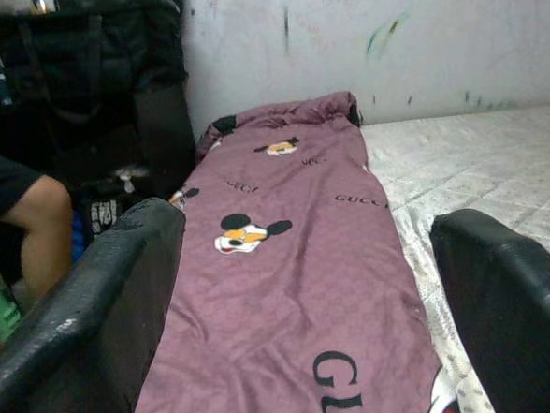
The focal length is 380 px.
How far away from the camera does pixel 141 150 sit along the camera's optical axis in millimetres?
1123

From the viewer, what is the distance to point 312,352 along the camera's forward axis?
0.392 m

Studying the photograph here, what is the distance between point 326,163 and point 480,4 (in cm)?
77.3

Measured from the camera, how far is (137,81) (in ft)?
3.336

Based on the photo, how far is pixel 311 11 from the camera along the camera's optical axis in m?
1.246

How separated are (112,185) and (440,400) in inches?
42.84

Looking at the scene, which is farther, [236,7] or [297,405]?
[236,7]

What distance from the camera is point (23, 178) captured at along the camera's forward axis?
89.3 centimetres

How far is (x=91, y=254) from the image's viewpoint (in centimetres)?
6.9

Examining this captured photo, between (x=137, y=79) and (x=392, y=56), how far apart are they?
816 mm

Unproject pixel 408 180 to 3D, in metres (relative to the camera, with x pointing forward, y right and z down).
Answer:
(0.843, 0.295, -0.058)

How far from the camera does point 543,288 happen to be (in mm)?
64

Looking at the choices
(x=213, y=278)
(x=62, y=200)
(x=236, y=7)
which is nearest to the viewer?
(x=213, y=278)

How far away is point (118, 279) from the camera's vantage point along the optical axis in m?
0.064

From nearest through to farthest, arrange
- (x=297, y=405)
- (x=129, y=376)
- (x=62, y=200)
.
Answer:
(x=129, y=376)
(x=297, y=405)
(x=62, y=200)

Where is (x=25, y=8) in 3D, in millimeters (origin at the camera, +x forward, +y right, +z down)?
(1105, -721, -571)

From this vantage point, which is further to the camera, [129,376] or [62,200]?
[62,200]

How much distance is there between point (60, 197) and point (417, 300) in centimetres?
84.4

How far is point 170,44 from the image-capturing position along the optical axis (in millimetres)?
1075

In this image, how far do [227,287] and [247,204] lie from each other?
11.07 inches

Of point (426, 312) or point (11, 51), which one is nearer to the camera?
point (426, 312)

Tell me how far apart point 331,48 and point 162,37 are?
56.2cm

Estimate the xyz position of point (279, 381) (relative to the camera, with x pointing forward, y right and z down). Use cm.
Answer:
(36.9, 0.4, 16.8)
